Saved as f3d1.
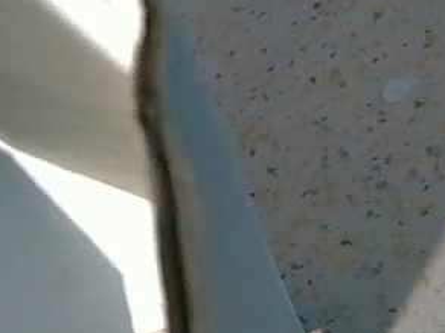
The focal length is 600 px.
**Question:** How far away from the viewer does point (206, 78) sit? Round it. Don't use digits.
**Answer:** Seven inches.

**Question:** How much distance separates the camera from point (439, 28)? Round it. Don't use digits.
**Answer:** Six inches.

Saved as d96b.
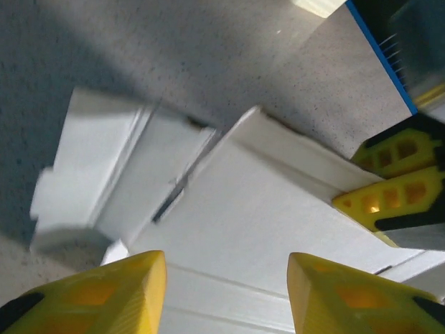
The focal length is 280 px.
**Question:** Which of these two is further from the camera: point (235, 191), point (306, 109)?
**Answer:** Point (306, 109).

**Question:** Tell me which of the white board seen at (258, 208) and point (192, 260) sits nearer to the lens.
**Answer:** The white board seen at (258, 208).

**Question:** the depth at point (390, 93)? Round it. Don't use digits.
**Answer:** Twenty-two inches.

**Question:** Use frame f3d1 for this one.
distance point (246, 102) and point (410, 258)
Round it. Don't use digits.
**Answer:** Three inches.

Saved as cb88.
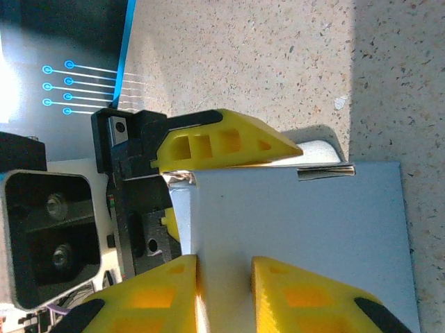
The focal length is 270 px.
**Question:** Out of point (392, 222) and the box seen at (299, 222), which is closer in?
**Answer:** The box seen at (299, 222).

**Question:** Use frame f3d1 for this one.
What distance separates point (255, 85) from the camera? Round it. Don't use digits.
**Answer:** Seven inches.

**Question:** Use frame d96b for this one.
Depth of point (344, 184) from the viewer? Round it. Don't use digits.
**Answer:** Six inches.

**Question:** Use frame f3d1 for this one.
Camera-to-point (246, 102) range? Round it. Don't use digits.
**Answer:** Seven inches.

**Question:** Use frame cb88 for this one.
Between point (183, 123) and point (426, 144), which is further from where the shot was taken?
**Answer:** Point (426, 144).

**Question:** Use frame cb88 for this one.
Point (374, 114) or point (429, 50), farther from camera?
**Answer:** Point (374, 114).

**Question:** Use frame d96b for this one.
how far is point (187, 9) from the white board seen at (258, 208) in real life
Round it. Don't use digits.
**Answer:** Eleven inches.

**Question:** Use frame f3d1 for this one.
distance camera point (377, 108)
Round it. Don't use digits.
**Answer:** Six inches.

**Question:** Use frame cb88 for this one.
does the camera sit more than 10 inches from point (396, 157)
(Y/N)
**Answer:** N.

